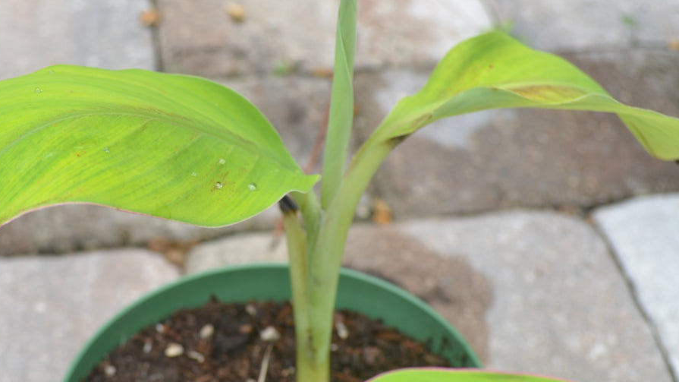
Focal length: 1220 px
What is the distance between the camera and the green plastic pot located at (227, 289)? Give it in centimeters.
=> 52 cm.
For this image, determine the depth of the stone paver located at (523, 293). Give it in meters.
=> 0.62 m.
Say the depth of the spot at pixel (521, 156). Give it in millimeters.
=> 694 mm.
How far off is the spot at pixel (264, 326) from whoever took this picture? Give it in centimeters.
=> 51 cm.
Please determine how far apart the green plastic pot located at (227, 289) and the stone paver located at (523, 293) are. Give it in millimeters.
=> 185 mm.
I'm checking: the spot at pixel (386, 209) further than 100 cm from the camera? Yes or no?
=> No.
